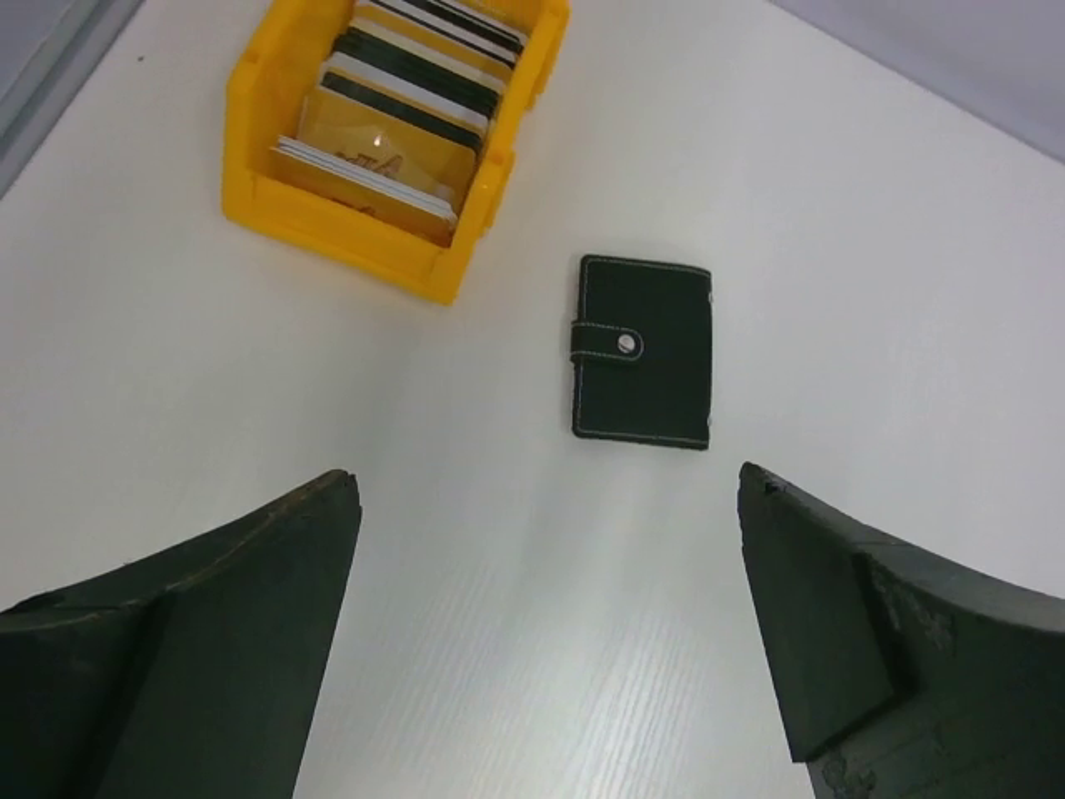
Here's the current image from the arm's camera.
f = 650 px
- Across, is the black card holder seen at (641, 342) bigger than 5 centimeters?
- yes
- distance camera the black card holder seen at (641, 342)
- It's about 35.8 centimeters away.
